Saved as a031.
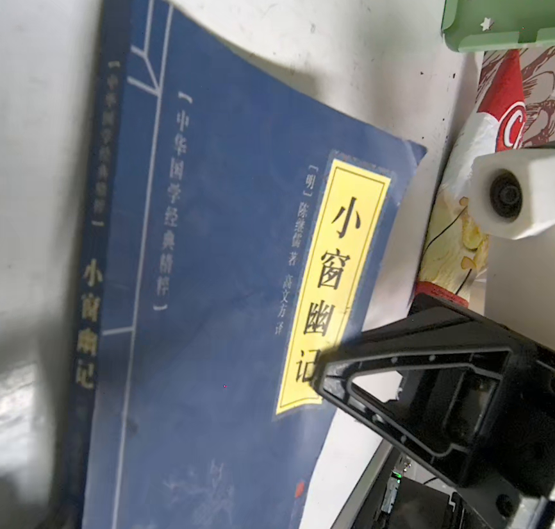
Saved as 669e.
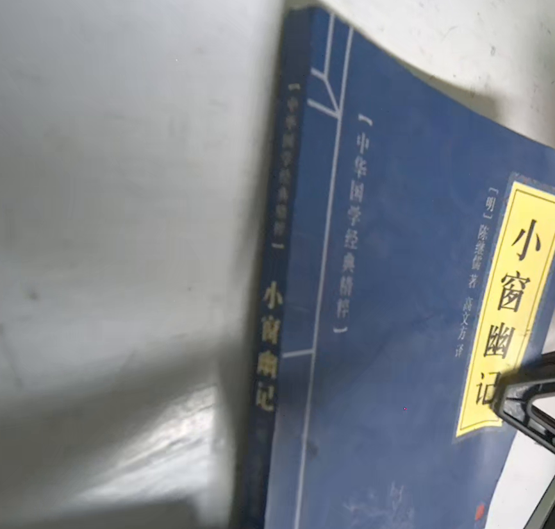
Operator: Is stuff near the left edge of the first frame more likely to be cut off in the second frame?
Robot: no
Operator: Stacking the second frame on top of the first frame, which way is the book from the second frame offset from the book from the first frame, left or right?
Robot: right
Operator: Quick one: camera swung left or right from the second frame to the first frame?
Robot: right
